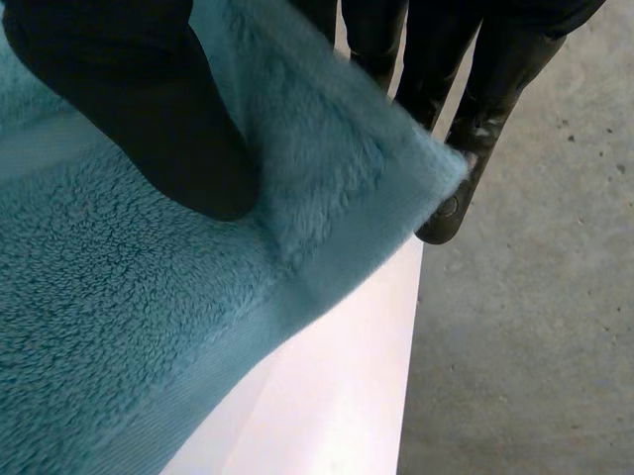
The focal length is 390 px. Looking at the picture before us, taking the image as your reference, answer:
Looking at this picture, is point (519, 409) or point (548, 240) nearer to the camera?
point (548, 240)

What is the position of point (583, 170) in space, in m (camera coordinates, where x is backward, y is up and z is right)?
(-0.505, 0.083, 0.353)

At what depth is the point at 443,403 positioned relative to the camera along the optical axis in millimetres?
781

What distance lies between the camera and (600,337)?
0.610 metres

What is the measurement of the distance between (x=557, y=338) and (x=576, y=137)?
0.336 meters

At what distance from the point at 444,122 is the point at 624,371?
0.507m

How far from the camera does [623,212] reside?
0.515 m

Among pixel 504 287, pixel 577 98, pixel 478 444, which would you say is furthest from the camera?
pixel 478 444

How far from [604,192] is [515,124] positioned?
0.151 metres

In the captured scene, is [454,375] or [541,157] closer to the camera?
[541,157]

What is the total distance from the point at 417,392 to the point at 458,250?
13.51 inches

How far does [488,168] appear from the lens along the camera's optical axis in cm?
53.9

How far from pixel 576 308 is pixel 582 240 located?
119 millimetres

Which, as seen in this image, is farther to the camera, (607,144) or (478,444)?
(478,444)

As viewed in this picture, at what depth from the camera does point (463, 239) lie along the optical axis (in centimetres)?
60.1

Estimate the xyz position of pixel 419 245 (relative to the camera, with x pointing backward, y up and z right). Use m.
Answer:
(-0.496, -0.015, 0.135)

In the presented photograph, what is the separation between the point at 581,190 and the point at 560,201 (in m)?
0.027

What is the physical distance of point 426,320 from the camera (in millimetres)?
695

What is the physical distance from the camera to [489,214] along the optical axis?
569 mm

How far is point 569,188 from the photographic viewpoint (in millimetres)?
520

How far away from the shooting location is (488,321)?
65.8cm

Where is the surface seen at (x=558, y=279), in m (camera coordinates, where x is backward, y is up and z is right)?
(-0.586, -0.069, 0.370)

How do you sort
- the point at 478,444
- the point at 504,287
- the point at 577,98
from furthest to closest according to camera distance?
the point at 478,444
the point at 504,287
the point at 577,98
